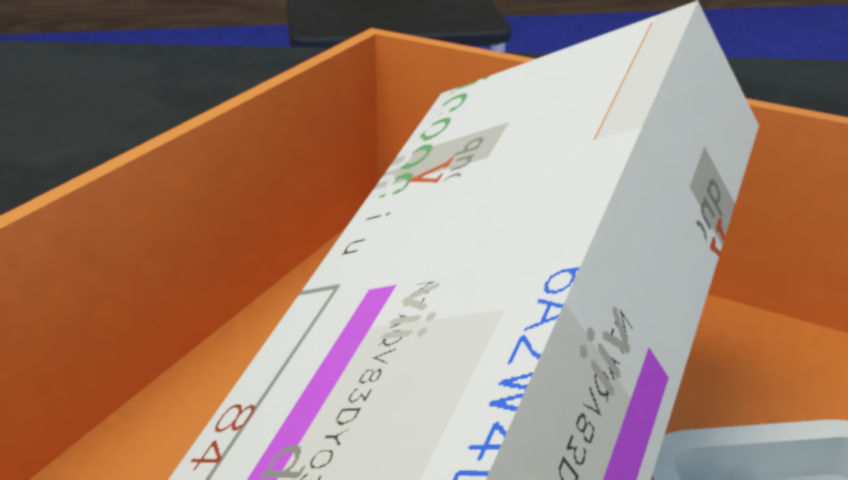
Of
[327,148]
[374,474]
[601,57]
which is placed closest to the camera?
[374,474]

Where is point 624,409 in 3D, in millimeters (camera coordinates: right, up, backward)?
(37, -31, -162)

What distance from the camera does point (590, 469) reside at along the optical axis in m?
0.150

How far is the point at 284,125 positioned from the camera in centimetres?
29.5

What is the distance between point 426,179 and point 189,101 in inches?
10.85

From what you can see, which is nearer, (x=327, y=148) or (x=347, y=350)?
(x=347, y=350)

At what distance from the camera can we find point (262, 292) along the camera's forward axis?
1.015ft

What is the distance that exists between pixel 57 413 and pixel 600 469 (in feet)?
0.508

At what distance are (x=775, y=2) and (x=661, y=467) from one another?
3648 millimetres

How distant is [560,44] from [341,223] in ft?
9.324

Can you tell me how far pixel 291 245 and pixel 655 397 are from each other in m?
0.177

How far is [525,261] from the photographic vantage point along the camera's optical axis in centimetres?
17.0

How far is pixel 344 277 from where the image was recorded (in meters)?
0.212

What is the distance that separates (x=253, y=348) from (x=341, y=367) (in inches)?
4.36

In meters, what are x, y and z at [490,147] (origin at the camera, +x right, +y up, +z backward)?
(0.017, 0.023, -0.221)

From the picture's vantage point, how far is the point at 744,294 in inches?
12.03

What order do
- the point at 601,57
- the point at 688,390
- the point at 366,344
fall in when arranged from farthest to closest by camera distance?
the point at 688,390 → the point at 601,57 → the point at 366,344

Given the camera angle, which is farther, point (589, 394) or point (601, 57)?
point (601, 57)

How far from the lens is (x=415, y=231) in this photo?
208 millimetres

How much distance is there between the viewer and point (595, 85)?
21.3 centimetres

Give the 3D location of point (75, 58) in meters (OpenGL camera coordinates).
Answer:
(-0.207, 0.108, -0.522)

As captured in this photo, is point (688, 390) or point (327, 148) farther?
point (327, 148)

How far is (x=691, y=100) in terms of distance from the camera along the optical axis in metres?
0.204
